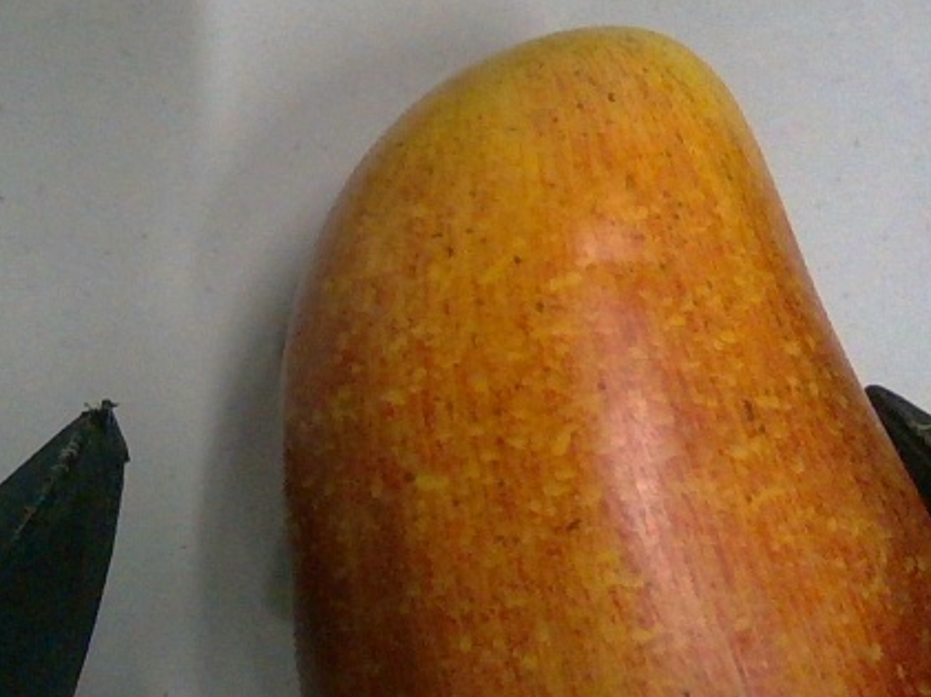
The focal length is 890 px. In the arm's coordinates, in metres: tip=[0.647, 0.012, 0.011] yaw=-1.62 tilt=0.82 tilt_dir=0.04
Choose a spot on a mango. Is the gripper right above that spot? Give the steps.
Mango: at (602, 428)
Where the gripper would land: (481, 444)
Error right in the image ≈ 0.010 m
Error up in the image ≈ -0.002 m
Image right, in the arm's axes = (cos(yaw), sin(yaw)) = (cos(-1.62), sin(-1.62)) = (-0.049, -0.999)
Image up, in the arm's axes = (-sin(yaw), cos(yaw)) = (0.999, -0.049)
Move = error right × image right + error up × image up = 0.010 × (-0.049, -0.999) + (-0.002) × (0.999, -0.049) = (-0.002, -0.010) m
New position = tip + move = (0.647, 0.012) + (-0.002, -0.010) = (0.645, 0.002) m
Distance to move = √((-0.002)² + (-0.010)²) = 0.010 m
Lined up (within 0.02 m)? 0.010 < 0.02, so yes
